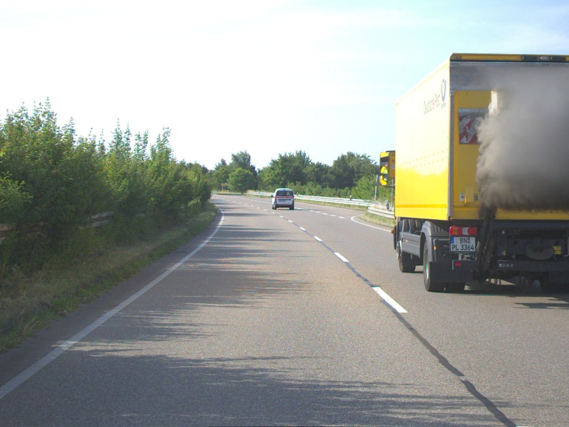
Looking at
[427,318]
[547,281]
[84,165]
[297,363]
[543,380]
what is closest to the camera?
[543,380]

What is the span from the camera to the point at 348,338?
13.0 metres

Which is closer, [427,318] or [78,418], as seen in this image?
[78,418]

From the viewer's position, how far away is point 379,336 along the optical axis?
13.1 m

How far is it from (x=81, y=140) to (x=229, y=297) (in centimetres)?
483

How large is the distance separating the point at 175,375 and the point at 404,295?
8.77m

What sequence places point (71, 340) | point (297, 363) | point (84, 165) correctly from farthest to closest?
point (84, 165)
point (71, 340)
point (297, 363)

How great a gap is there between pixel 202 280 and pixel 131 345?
9.12 meters

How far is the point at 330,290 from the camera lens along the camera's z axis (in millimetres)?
19290

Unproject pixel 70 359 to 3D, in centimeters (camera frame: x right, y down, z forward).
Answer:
(-195, 133, 1111)

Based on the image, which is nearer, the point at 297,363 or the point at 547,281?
the point at 297,363

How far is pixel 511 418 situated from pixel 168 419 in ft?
7.74

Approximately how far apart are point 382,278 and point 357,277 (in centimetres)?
46

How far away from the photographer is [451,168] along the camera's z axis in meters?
17.4

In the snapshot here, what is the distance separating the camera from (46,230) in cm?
1989

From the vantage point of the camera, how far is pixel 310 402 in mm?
8953

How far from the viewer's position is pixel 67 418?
27.3ft

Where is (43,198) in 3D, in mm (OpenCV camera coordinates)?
(-3315, -203, 16766)

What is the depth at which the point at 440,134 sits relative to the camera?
1865cm

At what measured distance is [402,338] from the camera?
13.0 metres

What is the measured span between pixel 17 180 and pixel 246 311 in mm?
3971

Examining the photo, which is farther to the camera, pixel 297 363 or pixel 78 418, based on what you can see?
pixel 297 363

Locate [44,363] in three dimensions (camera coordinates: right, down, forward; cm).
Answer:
(-214, 133, 1090)
